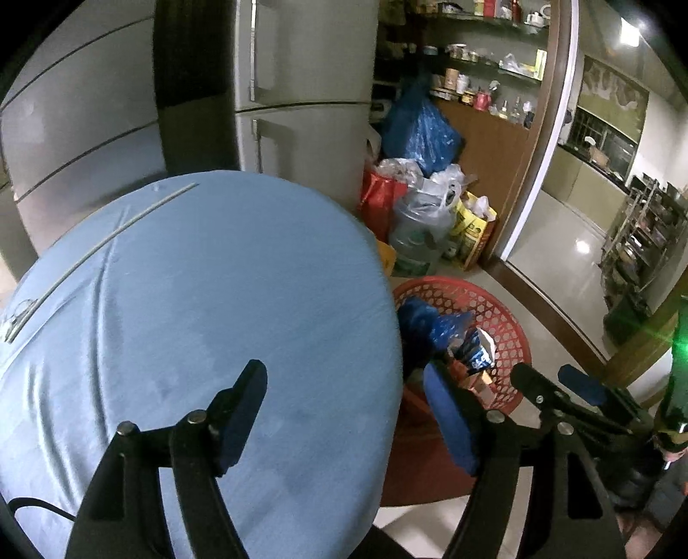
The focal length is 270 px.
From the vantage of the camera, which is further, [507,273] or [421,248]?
[507,273]

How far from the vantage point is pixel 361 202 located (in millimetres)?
1163

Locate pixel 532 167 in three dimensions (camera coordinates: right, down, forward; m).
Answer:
(0.883, -0.590, 0.892)

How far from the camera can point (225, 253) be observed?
35.2 cm

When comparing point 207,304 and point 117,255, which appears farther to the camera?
point 117,255

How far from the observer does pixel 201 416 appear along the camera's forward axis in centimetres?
7.1

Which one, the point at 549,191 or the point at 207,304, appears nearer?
the point at 207,304

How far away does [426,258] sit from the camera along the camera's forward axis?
3.523ft

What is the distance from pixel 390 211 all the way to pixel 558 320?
1127mm

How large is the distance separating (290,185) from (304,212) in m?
0.118

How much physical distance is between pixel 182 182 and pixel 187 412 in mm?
577

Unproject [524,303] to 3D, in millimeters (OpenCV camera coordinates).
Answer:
(976, 51, 1176)

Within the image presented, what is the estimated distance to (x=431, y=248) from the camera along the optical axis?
1.044 m

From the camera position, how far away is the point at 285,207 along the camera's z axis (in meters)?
0.446

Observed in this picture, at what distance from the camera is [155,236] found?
38.0 centimetres

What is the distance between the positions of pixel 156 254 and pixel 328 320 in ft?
1.010

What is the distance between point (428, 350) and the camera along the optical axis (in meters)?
0.318

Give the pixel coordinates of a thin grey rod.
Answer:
[99,249]
